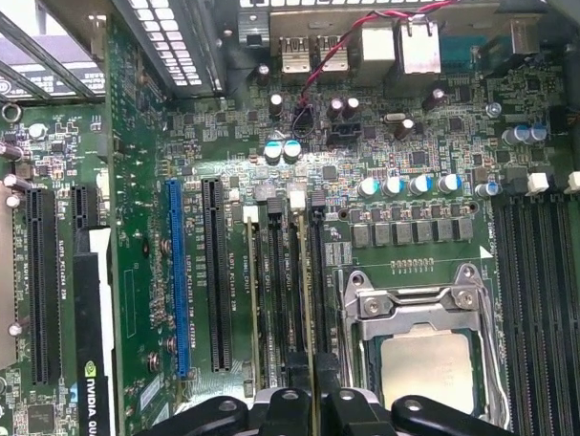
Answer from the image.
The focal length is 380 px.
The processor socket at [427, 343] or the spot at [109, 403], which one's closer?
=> the spot at [109, 403]
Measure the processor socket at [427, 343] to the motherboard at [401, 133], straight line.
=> 10.2 centimetres
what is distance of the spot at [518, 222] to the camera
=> 18.8 centimetres
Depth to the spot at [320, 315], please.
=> 18.1 centimetres
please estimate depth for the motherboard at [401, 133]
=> 18.6 centimetres
